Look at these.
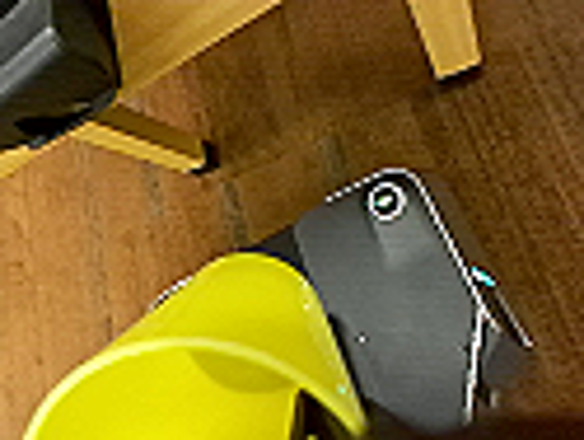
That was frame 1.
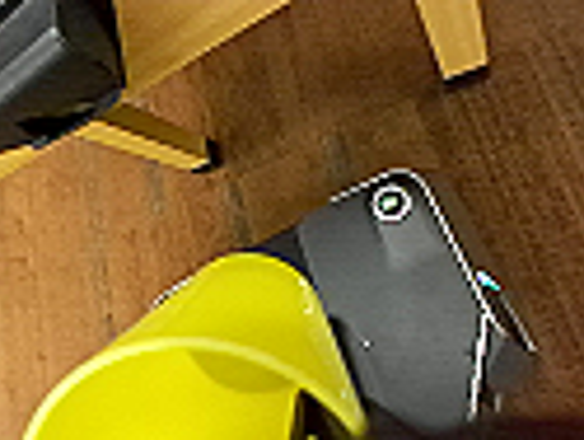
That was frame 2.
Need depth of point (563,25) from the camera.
~82 cm
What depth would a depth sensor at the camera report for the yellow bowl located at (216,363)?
~16 cm
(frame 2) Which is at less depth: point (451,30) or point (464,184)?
point (451,30)
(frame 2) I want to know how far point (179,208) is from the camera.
~128 cm
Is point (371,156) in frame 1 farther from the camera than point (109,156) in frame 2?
no
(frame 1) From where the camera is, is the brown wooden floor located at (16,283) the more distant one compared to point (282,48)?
yes
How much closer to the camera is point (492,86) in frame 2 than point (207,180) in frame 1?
37 cm
